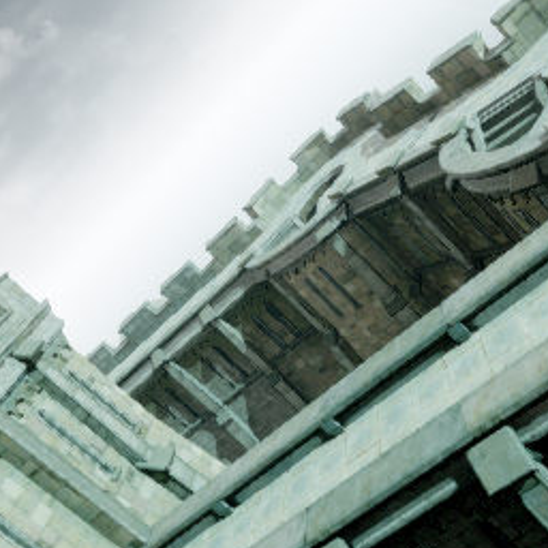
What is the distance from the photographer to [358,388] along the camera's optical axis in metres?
13.2

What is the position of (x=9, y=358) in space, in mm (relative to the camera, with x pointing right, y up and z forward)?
(-6408, -2092, 16732)

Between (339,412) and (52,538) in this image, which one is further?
(52,538)

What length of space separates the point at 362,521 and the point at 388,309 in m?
18.6

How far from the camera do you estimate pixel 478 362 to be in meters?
11.8

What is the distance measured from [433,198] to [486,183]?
6.42 meters

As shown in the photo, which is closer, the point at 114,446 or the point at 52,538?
the point at 52,538

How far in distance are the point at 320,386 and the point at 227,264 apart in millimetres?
8006

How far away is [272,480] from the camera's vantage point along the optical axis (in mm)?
14434

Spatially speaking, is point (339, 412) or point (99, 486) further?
point (99, 486)

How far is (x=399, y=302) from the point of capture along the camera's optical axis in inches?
1119

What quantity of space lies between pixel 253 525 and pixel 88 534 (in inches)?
164

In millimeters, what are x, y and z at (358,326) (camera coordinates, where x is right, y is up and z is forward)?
(3767, -2379, 30138)

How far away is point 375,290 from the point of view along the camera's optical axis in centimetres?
2853

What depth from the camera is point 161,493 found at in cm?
1780

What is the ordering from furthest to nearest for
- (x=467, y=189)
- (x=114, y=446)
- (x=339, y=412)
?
(x=467, y=189) → (x=114, y=446) → (x=339, y=412)

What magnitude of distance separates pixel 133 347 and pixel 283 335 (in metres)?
9.96

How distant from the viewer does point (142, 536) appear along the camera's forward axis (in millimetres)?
15627

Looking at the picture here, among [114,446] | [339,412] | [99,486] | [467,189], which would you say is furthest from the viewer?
[467,189]

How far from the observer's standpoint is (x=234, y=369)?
34.5 metres

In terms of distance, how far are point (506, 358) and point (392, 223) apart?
1626 centimetres

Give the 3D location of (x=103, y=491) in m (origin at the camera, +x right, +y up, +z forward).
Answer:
(-3.87, -4.99, 15.62)

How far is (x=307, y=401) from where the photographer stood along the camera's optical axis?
3412 cm
